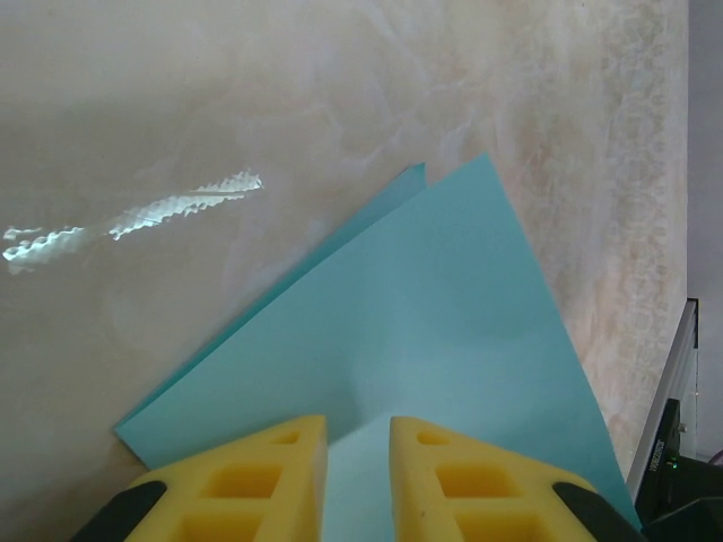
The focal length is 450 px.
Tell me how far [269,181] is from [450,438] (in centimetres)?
5.9

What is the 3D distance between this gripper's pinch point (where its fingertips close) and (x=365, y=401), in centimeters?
1.4

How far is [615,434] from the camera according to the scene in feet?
1.028

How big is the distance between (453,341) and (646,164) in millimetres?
307

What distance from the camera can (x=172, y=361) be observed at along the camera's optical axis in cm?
7.5

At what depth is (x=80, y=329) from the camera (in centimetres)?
6.5

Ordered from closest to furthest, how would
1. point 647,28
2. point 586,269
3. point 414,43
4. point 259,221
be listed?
point 259,221
point 414,43
point 586,269
point 647,28

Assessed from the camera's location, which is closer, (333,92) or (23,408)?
(23,408)

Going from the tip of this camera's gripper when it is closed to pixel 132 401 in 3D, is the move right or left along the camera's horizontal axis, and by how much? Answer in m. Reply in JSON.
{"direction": "left", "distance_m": 0.036}

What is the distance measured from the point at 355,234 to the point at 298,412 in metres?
0.042

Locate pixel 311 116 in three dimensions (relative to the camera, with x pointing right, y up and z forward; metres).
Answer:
(-0.009, 0.034, 0.094)

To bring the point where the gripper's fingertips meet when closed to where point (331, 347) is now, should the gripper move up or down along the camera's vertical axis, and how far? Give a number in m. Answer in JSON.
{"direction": "up", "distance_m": 0.018}

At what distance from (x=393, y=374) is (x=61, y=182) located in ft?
0.272

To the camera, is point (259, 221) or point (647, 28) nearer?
point (259, 221)

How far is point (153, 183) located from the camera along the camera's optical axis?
0.234 feet

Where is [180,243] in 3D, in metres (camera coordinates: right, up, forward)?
(-0.029, 0.005, 0.075)

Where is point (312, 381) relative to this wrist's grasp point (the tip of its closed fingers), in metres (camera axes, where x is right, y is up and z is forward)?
(-0.010, 0.011, 0.002)

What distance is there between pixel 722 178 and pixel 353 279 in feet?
2.163

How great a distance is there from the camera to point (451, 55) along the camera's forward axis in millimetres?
133

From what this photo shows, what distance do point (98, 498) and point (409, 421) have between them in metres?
0.053

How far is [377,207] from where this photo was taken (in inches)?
4.39

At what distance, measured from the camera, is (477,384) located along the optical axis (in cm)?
14.5

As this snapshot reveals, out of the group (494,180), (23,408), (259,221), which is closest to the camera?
(23,408)

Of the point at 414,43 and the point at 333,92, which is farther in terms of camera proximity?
the point at 414,43

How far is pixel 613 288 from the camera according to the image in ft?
0.944

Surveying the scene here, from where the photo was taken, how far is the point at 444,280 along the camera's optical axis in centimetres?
13.0

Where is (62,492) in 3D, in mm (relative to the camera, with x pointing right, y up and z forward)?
(-42, -32, 64)
